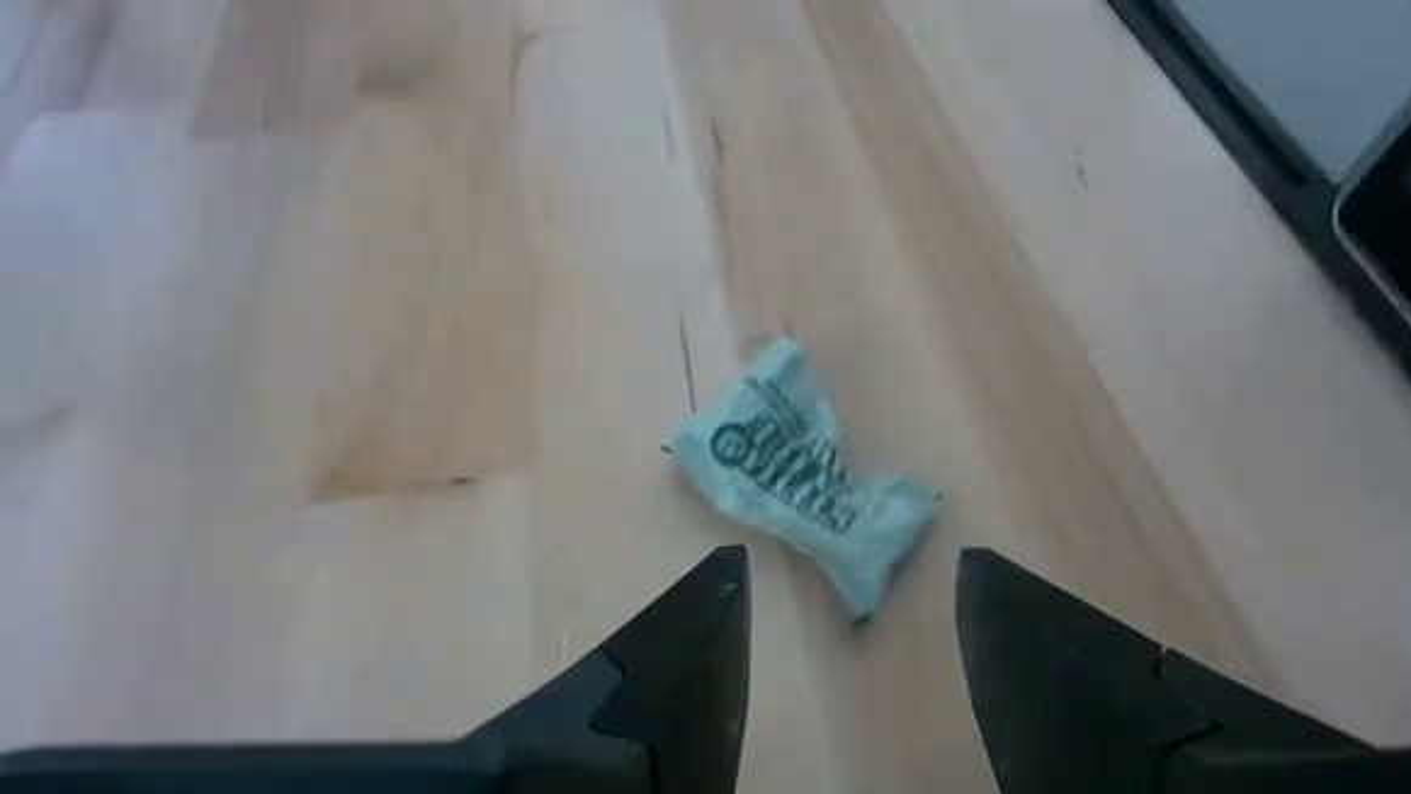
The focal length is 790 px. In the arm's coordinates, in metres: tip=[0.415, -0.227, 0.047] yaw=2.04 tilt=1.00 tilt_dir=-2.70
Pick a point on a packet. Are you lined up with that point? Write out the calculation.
Packet: at (807, 477)
Where the gripper would land if it went straight down: (835, 666)
Gap right in the image: about -0.005 m
Gap up in the image: about 0.033 m
Image right, in the arm's axes = (cos(yaw), sin(yaw)) = (cos(2.04), sin(2.04)) = (-0.452, 0.892)
Image up, in the arm's axes = (-sin(yaw), cos(yaw)) = (-0.892, -0.452)
Move = gap right * image right + gap up * image up = -0.005 * (-0.452, 0.892) + 0.033 * (-0.892, -0.452) = (-0.027, -0.019) m
Target = tip + move = (0.415, -0.227) + (-0.027, -0.019) = (0.388, -0.246) m
Length of the move = sqrt((-0.027)^2 + (-0.019)^2) = 0.033 m
Lined up (within 0.02 m)? 0.033 >= 0.02, so no
